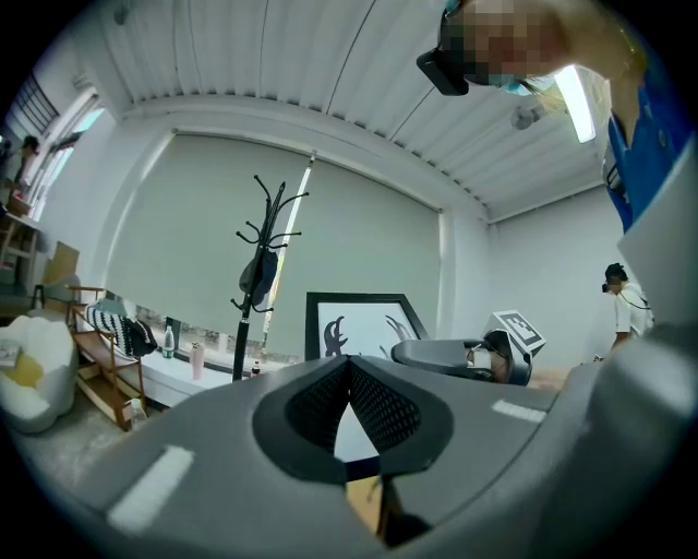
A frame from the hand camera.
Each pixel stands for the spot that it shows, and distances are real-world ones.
The straight-line distance between the spot at x=347, y=125 and the spot at x=343, y=286 is 170 centimetres.
Along the camera's viewing axis, the spot at x=347, y=125 is 139 centimetres out.
Of the spot at x=395, y=412 and the spot at x=359, y=245, the more remote from the camera is the spot at x=359, y=245.
Relative to the camera, the spot at x=399, y=232 sits at a depth of 151 centimetres.
